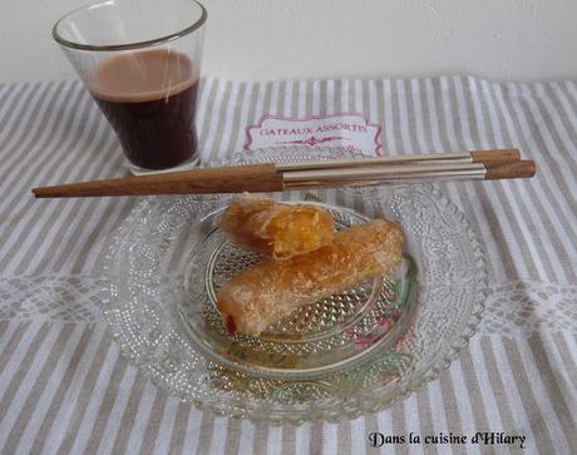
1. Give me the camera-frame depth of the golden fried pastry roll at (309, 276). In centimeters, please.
That's 34.6 cm.
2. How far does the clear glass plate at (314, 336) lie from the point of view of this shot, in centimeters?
33.6 cm from the camera.
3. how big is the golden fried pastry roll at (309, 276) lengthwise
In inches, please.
Maybe 3.3 in.
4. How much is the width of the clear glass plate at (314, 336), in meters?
Approximately 0.158 m.
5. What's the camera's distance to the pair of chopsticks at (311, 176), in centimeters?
Maybe 36.6 cm.
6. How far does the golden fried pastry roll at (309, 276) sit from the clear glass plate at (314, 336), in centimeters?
They're about 2.6 cm apart.
